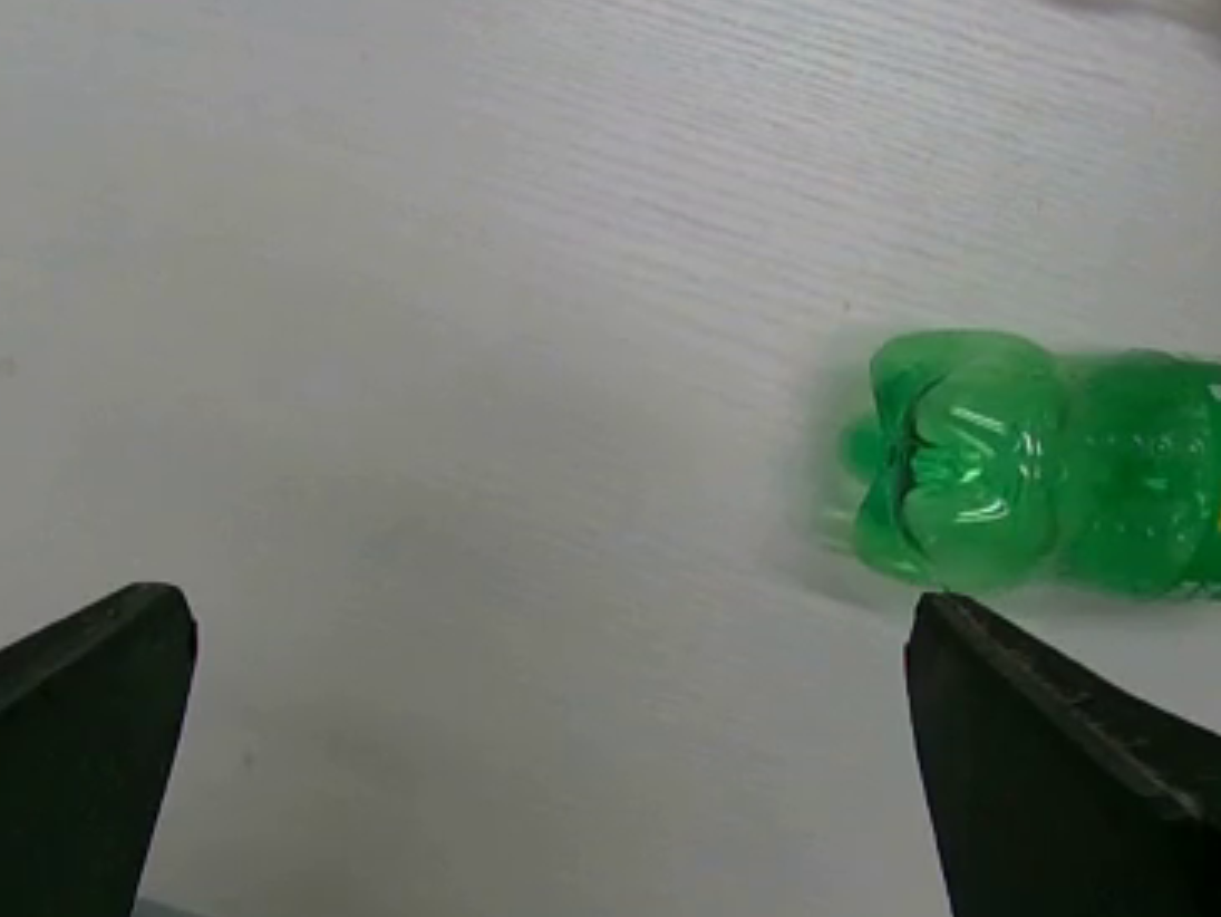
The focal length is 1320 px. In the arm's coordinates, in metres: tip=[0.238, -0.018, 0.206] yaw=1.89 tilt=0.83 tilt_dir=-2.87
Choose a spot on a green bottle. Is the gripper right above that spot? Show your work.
Green bottle: at (1011, 460)
Where the gripper would land: (537, 489)
Error right in the picture: about 0.101 m
Error up in the picture: about 0.012 m
Picture right, in the arm's axes = (cos(yaw), sin(yaw)) = (cos(1.89), sin(1.89)) = (-0.314, 0.949)
Picture up, in the arm's axes = (-sin(yaw), cos(yaw)) = (-0.949, -0.314)
Move = error right * picture right + error up * picture up = 0.101 * (-0.314, 0.949) + 0.012 * (-0.949, -0.314) = (-0.043, 0.092) m
Goal = tip + move = (0.238, -0.018) + (-0.043, 0.092) = (0.195, 0.074) m
Length of the move = sqrt((-0.043)^2 + 0.092^2) = 0.102 m
Lined up (within 0.02 m)? 0.102 >= 0.02, so no
